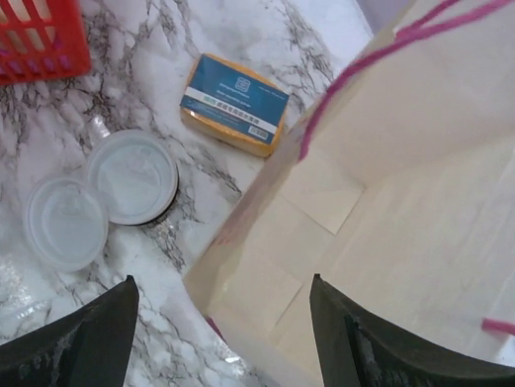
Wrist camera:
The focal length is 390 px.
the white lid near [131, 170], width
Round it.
8 centimetres

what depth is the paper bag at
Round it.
30 centimetres

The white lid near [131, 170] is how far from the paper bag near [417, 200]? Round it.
26 centimetres

